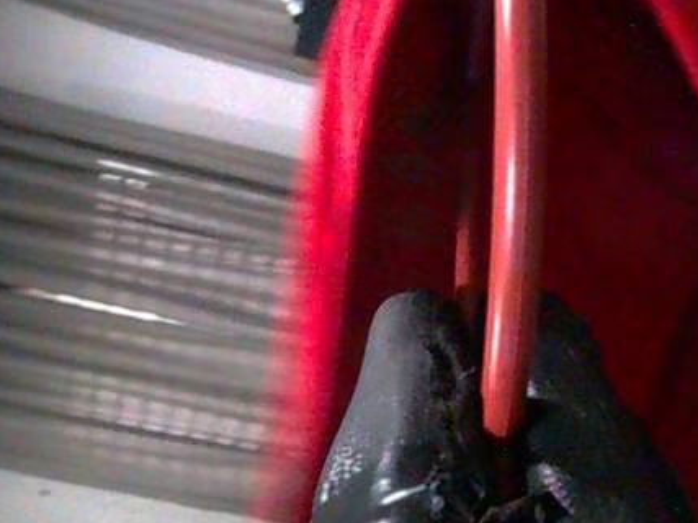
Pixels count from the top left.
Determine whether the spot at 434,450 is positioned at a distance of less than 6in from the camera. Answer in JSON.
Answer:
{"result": true}
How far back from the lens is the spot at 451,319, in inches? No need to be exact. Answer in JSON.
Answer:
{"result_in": 3}
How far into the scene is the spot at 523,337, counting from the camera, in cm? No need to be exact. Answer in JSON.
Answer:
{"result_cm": 6}
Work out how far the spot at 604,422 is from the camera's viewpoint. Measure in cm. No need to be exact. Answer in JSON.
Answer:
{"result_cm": 6}
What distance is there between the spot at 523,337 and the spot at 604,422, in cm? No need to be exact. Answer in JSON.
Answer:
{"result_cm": 1}
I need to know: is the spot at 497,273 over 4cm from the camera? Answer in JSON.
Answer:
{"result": true}
